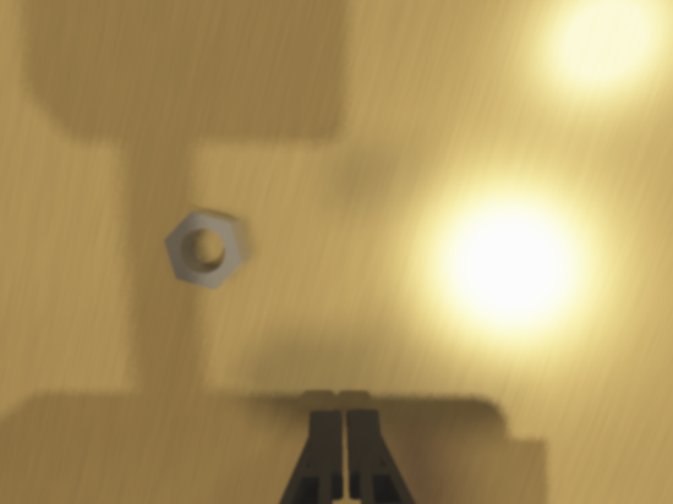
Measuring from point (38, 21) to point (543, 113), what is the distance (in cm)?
11.8

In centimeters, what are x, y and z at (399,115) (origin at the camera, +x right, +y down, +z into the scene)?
(1.4, -3.1, 12.9)

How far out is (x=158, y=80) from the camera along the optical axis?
132 mm

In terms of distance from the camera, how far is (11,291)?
0.466 ft

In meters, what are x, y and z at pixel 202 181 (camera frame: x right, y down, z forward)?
(-0.032, -0.017, 0.134)

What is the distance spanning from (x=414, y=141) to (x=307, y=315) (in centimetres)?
4.8

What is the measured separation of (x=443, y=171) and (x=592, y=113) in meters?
0.04

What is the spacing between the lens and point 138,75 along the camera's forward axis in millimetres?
133

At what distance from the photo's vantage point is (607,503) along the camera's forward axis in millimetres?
135

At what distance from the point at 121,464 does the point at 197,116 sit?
0.299 ft

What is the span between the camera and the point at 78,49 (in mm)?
133

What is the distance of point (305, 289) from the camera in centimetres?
13.5

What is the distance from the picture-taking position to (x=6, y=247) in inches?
5.53

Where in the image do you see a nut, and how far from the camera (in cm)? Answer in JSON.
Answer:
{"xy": [190, 261], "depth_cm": 13.2}

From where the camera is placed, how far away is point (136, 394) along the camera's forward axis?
0.467ft
